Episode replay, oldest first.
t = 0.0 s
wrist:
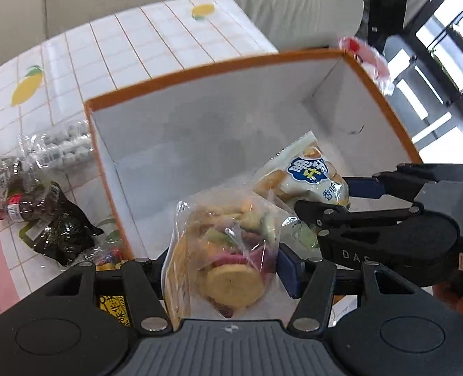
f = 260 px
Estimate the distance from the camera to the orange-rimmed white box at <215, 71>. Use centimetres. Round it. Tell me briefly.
Roughly 21 cm.
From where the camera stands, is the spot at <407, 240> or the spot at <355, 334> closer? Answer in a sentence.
The closer one is the spot at <355, 334>.
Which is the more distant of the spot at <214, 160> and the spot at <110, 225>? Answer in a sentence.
It would be the spot at <214, 160>.
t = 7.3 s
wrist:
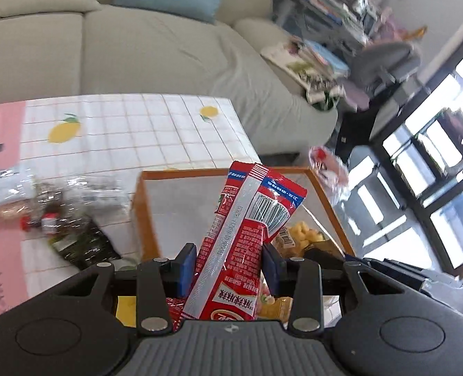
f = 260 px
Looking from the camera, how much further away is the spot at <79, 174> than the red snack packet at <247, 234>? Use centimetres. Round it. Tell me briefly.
22 cm, approximately.
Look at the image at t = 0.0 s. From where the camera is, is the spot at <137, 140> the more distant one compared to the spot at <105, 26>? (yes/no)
no
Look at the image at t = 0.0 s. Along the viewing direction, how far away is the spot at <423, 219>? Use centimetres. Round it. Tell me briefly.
Looks like 11 cm.
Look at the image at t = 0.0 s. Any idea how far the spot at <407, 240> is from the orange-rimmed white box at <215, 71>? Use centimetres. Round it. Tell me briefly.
Best guess: 20 cm.
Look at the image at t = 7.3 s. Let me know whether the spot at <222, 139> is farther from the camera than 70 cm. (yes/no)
no
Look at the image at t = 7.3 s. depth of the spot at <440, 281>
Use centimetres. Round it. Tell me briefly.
Estimated at 16 cm.
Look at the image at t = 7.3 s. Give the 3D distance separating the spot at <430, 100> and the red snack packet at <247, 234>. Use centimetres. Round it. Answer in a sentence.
That's roughly 224 cm.
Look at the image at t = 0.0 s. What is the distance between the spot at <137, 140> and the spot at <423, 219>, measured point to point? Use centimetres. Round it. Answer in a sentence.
My estimate is 26 cm.
